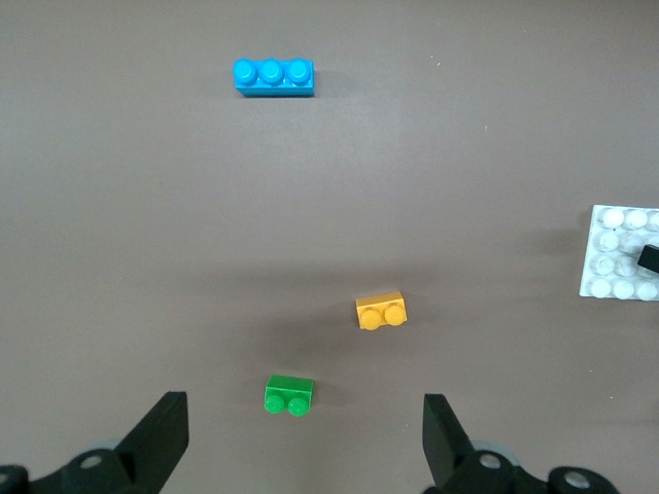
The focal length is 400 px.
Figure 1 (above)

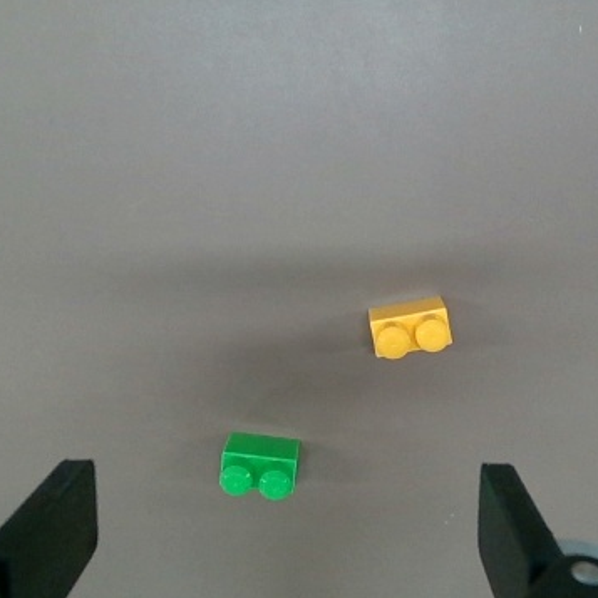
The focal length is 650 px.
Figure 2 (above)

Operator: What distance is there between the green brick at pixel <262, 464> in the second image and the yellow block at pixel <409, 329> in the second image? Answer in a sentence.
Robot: The vector from the green brick at pixel <262, 464> in the second image to the yellow block at pixel <409, 329> in the second image has a length of 169 millimetres.
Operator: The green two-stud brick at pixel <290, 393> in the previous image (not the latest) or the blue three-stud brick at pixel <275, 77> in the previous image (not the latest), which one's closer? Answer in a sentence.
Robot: Of the blue three-stud brick at pixel <275, 77> in the previous image (not the latest) and the green two-stud brick at pixel <290, 393> in the previous image (not the latest), the one in front from the camera's view is the blue three-stud brick.
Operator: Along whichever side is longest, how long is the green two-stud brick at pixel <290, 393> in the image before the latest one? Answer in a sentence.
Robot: Taking its longest dimension, the green two-stud brick at pixel <290, 393> in the image before the latest one measures about 64 millimetres.
